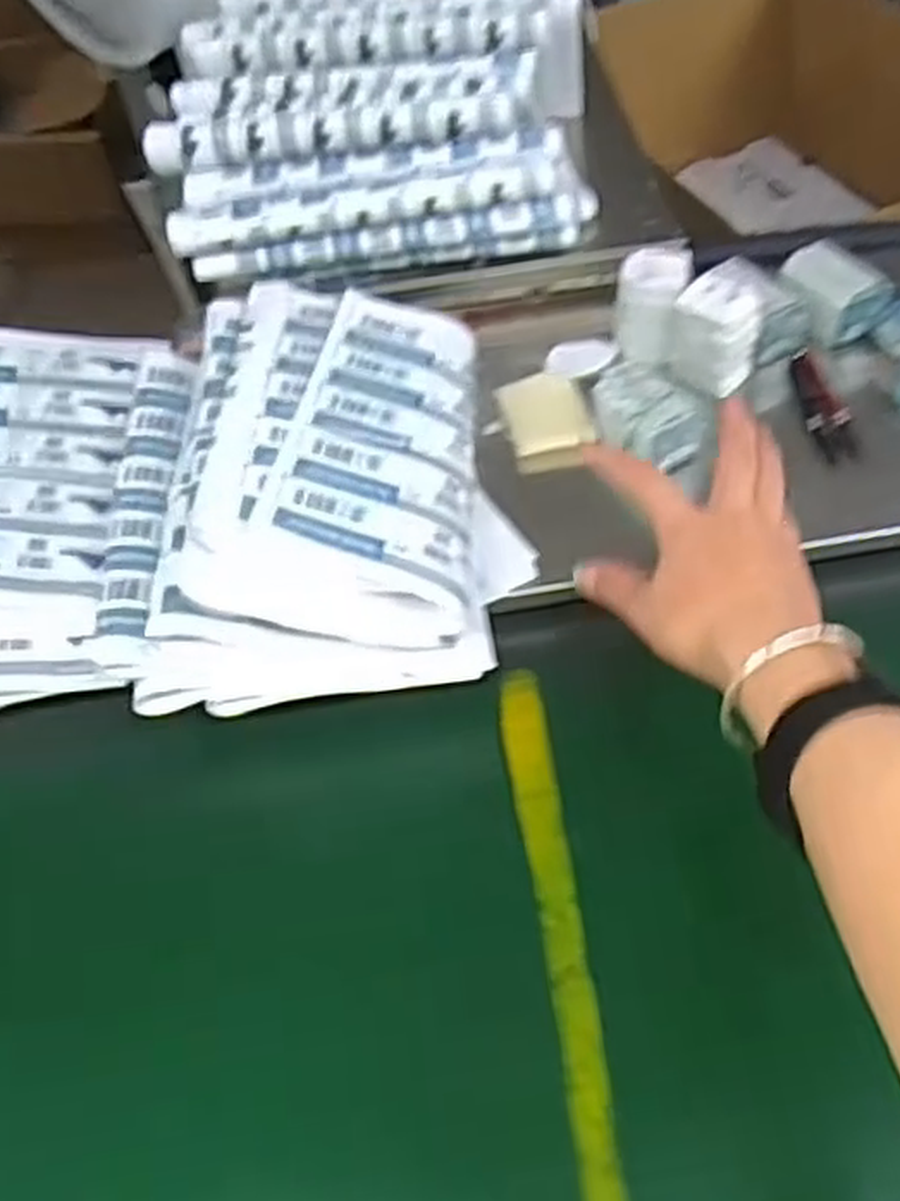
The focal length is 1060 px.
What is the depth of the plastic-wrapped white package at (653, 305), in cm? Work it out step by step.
Endpoints: (665, 243), (629, 362)
Actual span ≈ 8.0 cm
Span in pixels = √((665 - 629)² + (362 - 243)²) = 124 px
Distance from the camera = focal length · actual span / span in pixels = 1060 · 8.0 / 124 = 68.4 cm
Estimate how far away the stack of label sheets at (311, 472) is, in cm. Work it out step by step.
Endpoints: (272, 281), (272, 706)
Actual span ≈ 23.6 cm
Span in pixels = 706 - 281 = 425 px
Distance from the camera = focal length · actual span / span in pixels = 1060 · 23.6 / 425 = 58.9 cm
